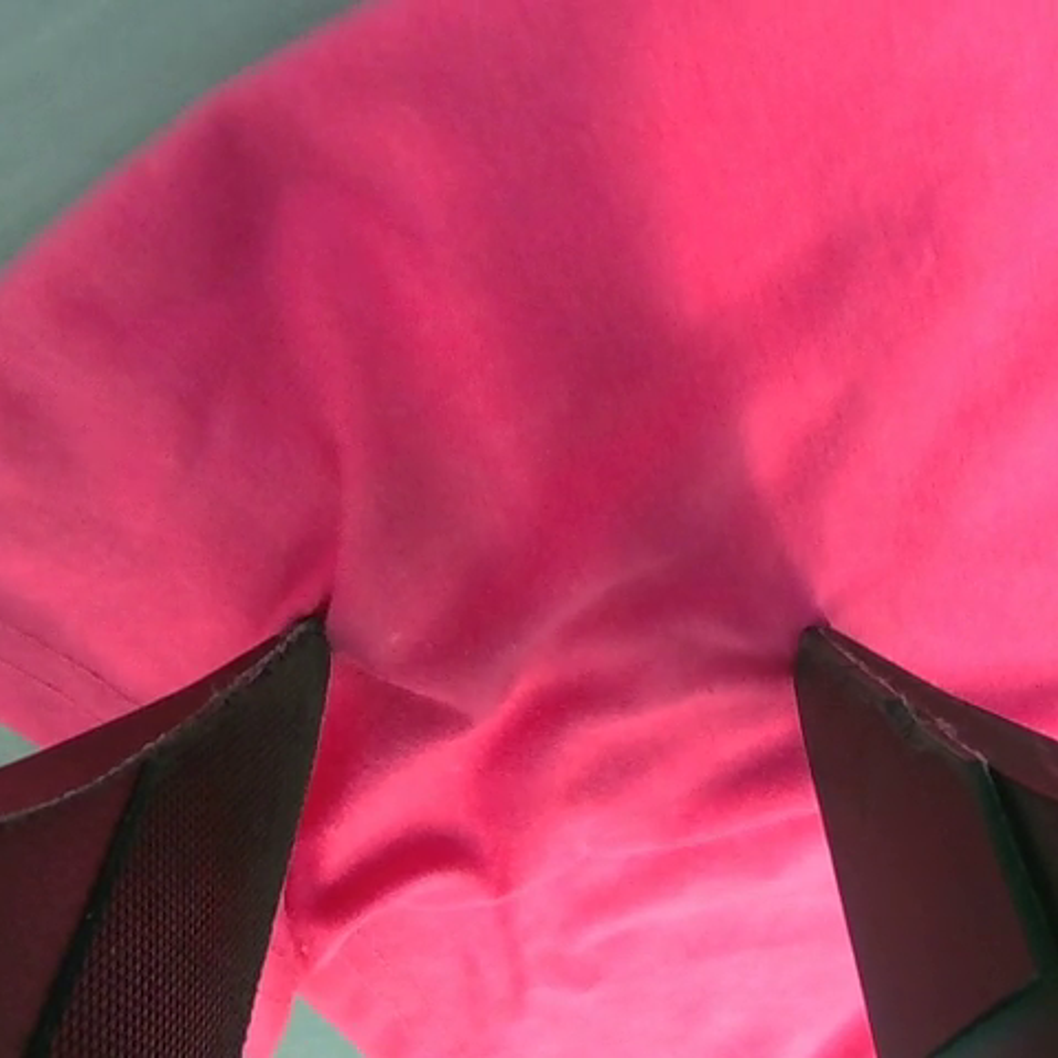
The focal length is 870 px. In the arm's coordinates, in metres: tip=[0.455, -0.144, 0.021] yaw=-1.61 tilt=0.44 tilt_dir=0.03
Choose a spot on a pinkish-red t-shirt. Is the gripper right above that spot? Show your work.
Pinkish-red t-shirt: pixel (609, 342)
Where the gripper would land: (569, 639)
Offset right in the picture ≈ 0.006 m
Offset up in the picture ≈ 0.052 m
Picture right, in the arm's axes = (cos(yaw), sin(yaw)) = (cos(-1.61), sin(-1.61)) = (-0.039, -0.999)
Picture up, in the arm's axes = (-sin(yaw), cos(yaw)) = (0.999, -0.039)
Move = offset right · picture right + offset up · picture up = 0.006 · (-0.039, -0.999) + 0.052 · (0.999, -0.039) = (0.052, -0.008) m
Goal = tip + move = (0.455, -0.144) + (0.052, -0.008) = (0.507, -0.152) m
Length of the move = √(0.052² + (-0.008)²) = 0.053 m
Lined up (within 0.02 m)? 0.053 ≥ 0.02, so no
